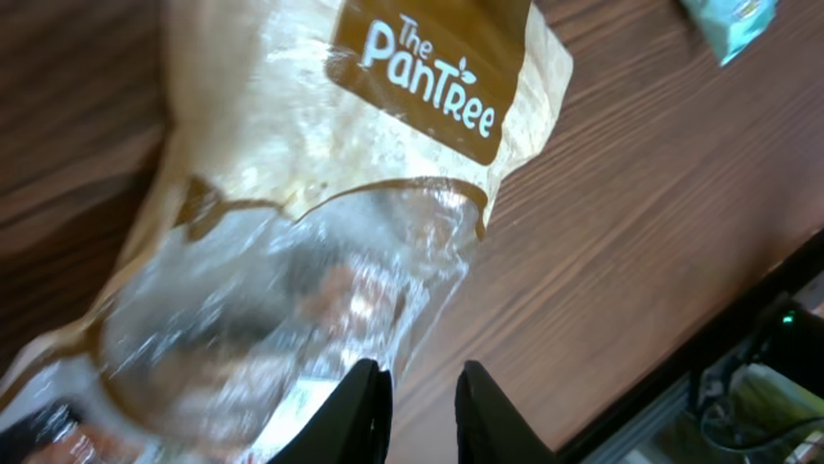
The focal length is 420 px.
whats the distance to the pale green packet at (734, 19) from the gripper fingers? around 22.3 cm
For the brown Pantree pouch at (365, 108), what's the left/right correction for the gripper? left 1.2 cm
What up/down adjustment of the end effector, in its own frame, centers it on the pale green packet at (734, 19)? up 7.6 cm
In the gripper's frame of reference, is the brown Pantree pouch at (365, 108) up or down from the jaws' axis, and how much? up 5.2 cm
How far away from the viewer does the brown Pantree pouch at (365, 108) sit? around 11.3 cm
